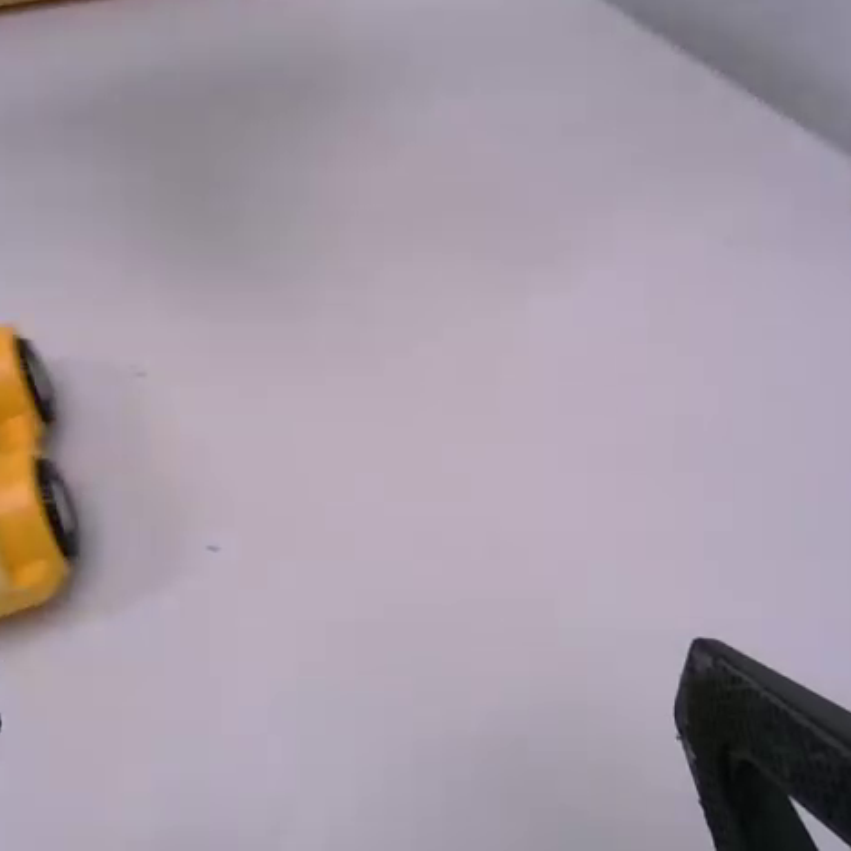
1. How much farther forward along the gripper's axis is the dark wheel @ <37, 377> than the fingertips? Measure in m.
0.120
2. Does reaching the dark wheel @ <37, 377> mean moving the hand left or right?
left
